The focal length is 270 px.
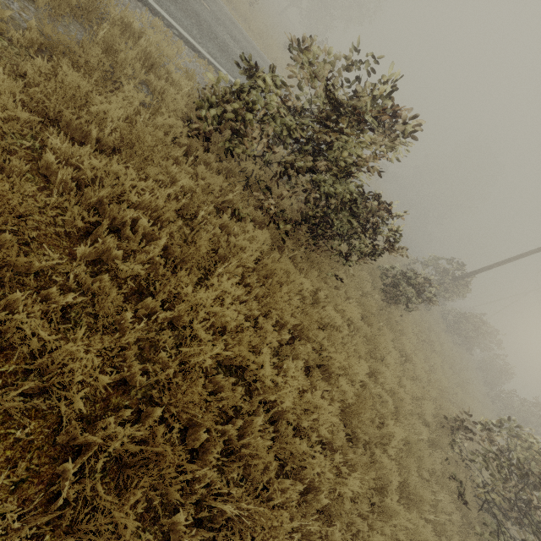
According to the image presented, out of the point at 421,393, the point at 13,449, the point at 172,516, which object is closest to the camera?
the point at 13,449

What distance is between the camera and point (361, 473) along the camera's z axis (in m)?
3.92

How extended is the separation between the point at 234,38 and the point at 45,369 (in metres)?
12.9

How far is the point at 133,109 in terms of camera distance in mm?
4273

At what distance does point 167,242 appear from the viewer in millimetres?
3854

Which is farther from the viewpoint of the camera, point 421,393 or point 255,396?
point 421,393

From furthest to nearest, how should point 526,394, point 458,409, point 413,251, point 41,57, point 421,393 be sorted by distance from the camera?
point 526,394
point 413,251
point 458,409
point 421,393
point 41,57

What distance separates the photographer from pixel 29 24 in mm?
3389

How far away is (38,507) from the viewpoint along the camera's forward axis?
1.87 m

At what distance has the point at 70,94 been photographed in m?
3.12

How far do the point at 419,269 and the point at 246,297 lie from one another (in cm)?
2884

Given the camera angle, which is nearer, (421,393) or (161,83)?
(161,83)

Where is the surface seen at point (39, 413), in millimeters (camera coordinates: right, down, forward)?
(-1773, 1099, 2074)

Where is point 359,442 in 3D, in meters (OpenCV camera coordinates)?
(1.68, 3.23, 5.09)

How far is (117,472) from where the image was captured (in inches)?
89.6

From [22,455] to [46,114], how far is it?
3.54 metres

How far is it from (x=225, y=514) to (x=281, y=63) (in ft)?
75.1

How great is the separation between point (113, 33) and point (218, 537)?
21.6 feet

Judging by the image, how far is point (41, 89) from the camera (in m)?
2.83

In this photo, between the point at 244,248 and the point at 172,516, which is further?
the point at 244,248

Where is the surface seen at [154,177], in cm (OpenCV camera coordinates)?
(-155, -124, 360)

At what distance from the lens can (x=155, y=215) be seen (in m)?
3.62

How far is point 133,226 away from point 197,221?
1.05m
